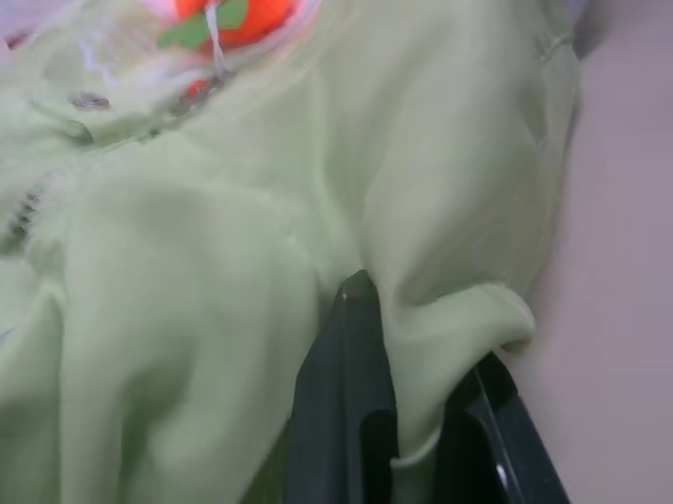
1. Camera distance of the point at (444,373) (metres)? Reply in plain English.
I'd estimate 0.064 meters.
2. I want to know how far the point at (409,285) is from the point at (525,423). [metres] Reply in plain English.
Around 0.027 meters.
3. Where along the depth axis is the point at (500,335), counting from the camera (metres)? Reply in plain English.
Approximately 0.067 meters.
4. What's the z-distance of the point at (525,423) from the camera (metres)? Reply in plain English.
Roughly 0.059 meters from the viewpoint.
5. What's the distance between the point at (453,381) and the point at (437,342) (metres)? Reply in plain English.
Roughly 0.007 meters in a straight line.
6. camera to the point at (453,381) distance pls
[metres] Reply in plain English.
Close to 0.062 meters.
